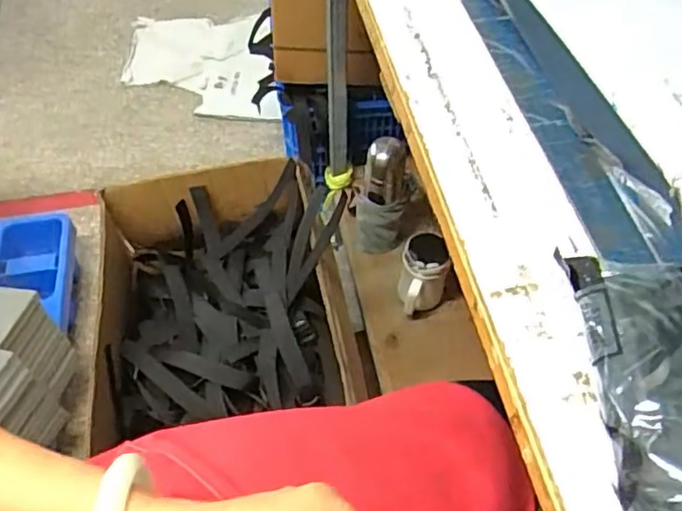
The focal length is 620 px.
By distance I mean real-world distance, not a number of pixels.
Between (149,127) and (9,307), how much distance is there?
2.621 feet

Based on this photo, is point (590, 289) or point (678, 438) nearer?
point (678, 438)

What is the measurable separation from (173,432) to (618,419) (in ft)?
0.90

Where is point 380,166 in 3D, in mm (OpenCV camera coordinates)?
(61, -138, 955)

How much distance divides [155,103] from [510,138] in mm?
1305

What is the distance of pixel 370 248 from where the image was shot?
1113 mm

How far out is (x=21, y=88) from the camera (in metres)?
1.66

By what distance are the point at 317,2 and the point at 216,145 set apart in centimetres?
62.5

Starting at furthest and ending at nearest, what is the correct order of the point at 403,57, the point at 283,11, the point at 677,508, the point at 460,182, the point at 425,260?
the point at 283,11, the point at 425,260, the point at 403,57, the point at 460,182, the point at 677,508

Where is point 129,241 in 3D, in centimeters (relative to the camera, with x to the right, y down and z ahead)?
(-34.8, -2.4, 101.4)

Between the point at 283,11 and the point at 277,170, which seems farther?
the point at 283,11

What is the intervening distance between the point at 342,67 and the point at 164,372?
24.59 inches

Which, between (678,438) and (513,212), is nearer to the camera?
(678,438)

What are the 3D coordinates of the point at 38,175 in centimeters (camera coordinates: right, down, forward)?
(-72.2, -19.0, 147.2)

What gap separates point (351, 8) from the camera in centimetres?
99.7

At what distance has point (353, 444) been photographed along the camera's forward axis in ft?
1.34

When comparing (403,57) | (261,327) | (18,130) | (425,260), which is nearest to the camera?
(403,57)

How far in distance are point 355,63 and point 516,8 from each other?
0.54 metres

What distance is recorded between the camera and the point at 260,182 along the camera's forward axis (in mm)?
949

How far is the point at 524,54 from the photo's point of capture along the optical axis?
56.0 cm

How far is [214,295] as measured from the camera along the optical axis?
35.00 inches

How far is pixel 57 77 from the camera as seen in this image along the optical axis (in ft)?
5.49

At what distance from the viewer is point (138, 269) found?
3.522 ft
